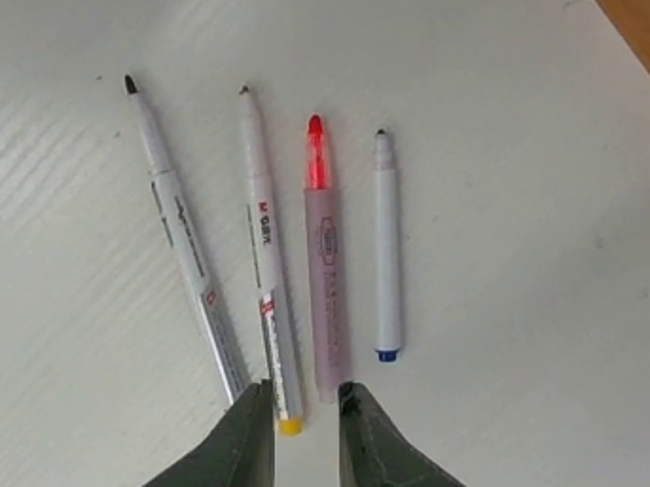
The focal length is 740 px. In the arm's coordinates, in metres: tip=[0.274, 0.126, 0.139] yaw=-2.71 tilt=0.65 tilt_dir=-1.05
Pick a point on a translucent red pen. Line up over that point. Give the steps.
Translucent red pen: at (325, 260)
Going straight down, the gripper lands at: (331, 278)
Error right in the image ≈ -0.002 m
Error up in the image ≈ 0.007 m
Image right, in the arm's axes = (cos(yaw), sin(yaw)) = (cos(-2.71), sin(-2.71)) = (-0.908, -0.418)
Image up, in the arm's axes = (-sin(yaw), cos(yaw)) = (0.418, -0.908)
Move = error right × image right + error up × image up = -0.002 × (-0.908, -0.418) + 0.007 × (0.418, -0.908) = (0.005, -0.006) m
Goal = tip + move = (0.274, 0.126) + (0.005, -0.006) = (0.279, 0.120) m
Distance to move = √(0.005² + (-0.006)²) = 0.008 m
Lined up already (within 0.02 m)? 0.008 < 0.02, so yes
